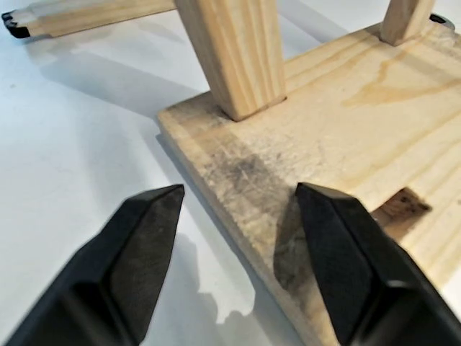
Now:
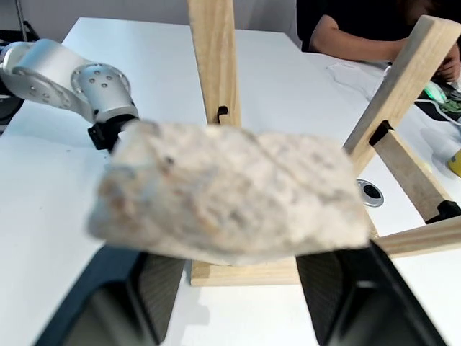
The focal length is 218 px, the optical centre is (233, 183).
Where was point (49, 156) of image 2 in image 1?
out of view
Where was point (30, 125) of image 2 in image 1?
out of view
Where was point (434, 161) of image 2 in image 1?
out of view
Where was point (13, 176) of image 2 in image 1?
out of view
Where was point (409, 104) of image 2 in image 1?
out of view
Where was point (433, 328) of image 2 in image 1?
on the gripper
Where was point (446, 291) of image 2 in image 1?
out of view
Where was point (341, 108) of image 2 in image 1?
out of view
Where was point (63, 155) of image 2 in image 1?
out of view
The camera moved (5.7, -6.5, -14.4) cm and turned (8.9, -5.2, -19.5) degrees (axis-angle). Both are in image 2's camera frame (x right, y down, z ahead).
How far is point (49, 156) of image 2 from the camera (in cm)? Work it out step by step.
In image 1: out of view, so can't triangulate
Estimated depth ≈ 31.5 cm
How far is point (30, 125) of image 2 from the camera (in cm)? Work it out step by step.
In image 1: out of view, so can't triangulate
Estimated depth ≈ 35.0 cm
